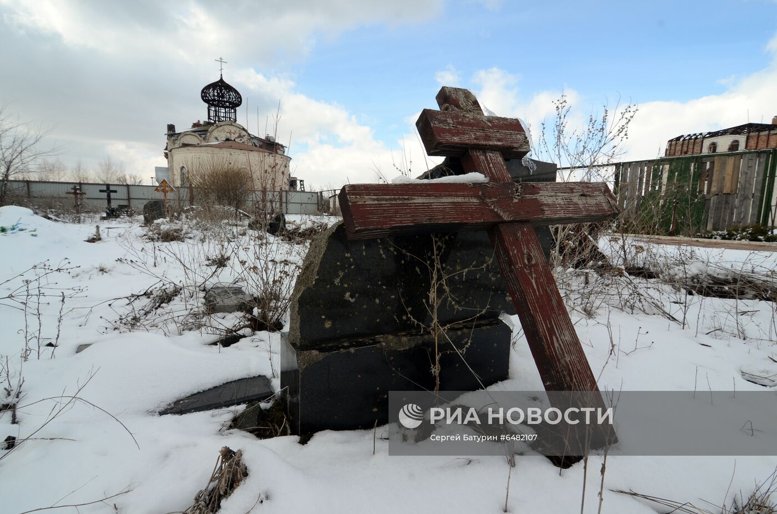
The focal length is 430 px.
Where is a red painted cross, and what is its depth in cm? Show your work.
Pixel: (493, 217)
Opposite edges: (415, 124), (598, 390)
Apparent size = √((598 − 415)² + (390 − 124)²) = 323 px
Real size ≈ 95.5 cm
Depth = focal length × real size ÷ apparent size = 430 × 95.5 ÷ 323 = 127.1 cm
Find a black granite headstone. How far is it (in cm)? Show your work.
Pixel: (390, 326)
Opposite edges: (281, 372), (499, 277)
Apparent size = √((499 − 281)² + (372 − 277)²) = 238 px
Real size ≈ 83.7 cm
Depth = focal length × real size ÷ apparent size = 430 × 83.7 ÷ 238 = 151.2 cm
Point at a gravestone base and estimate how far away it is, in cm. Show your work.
Pixel: (384, 372)
Opposite edges: (288, 397), (509, 345)
Apparent size = √((509 − 288)² + (397 − 345)²) = 227 px
Real size ≈ 79.2 cm
Depth = focal length × real size ÷ apparent size = 430 × 79.2 ÷ 227 = 150.0 cm
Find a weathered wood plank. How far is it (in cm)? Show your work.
Pixel: (469, 205)
Opposite edges: (343, 210), (614, 201)
Apparent size = √((614 − 343)² + (210 − 201)²) = 271 px
Real size ≈ 78.8 cm
Depth = focal length × real size ÷ apparent size = 430 × 78.8 ÷ 271 = 125.0 cm
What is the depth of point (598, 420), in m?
1.159
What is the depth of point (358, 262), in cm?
143.2
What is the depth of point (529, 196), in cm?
132.6
